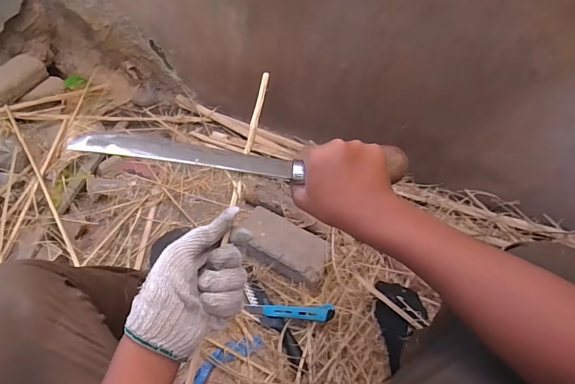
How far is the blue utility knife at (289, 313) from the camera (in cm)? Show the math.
Edges: (246, 310), (334, 310)
Actual size across the view ≈ 18.5 cm
Size in the image = 334 - 246 = 88 px
Focal length ≈ 380 px
Depth = focal length * actual size / size in the image = 380 * 18.5 / 88 = 79.9 cm
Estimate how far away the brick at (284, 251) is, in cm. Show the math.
Edges: (239, 224), (324, 270)
Actual size across the view ≈ 21.8 cm
Size in the image = sqrt((324 - 239)^2 + (270 - 224)^2) = 97 px
Depth = focal length * actual size / size in the image = 380 * 21.8 / 97 = 85.4 cm
